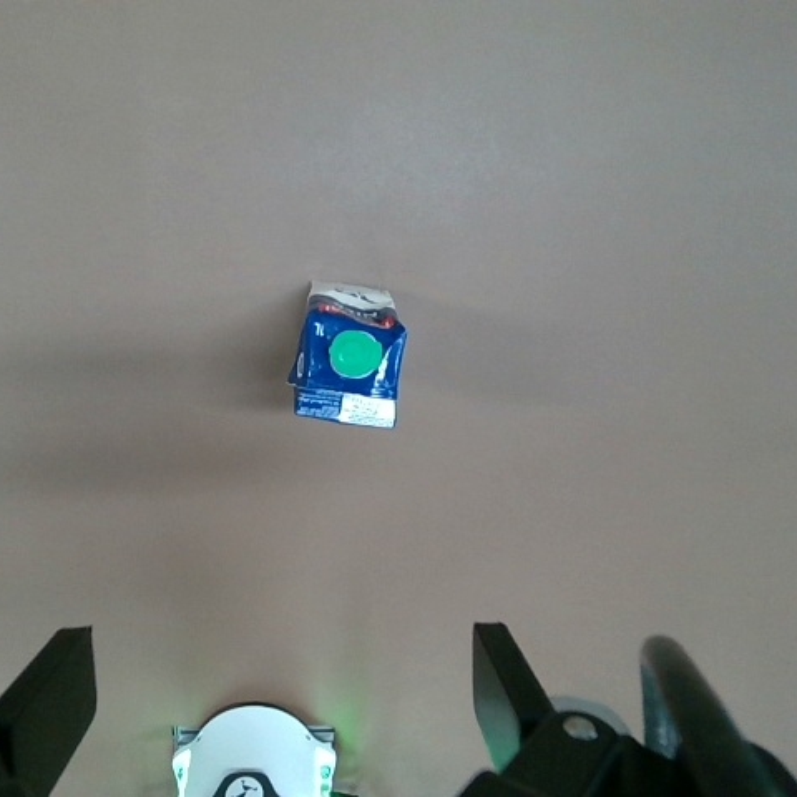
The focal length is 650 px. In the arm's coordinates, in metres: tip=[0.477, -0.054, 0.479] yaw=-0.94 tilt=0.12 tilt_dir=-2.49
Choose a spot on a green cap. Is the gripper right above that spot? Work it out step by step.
Green cap: pixel (357, 352)
Where the gripper would land: (304, 392)
Error right in the picture ≈ 0.036 m
Error up in the picture ≈ 0.028 m
Picture right, in the arm's axes = (cos(yaw), sin(yaw)) = (cos(-0.94), sin(-0.94)) = (0.590, -0.808)
Picture up, in the arm's axes = (-sin(yaw), cos(yaw)) = (0.808, 0.590)
Move = error right × picture right + error up × picture up = 0.036 × (0.590, -0.808) + 0.028 × (0.808, 0.590) = (0.044, -0.013) m
New position = tip + move = (0.477, -0.054) + (0.044, -0.013) = (0.521, -0.067) m
Length of the move = √(0.044² + (-0.013)²) = 0.046 m
Lined up (within 0.02 m)? 0.046 ≥ 0.02, so no
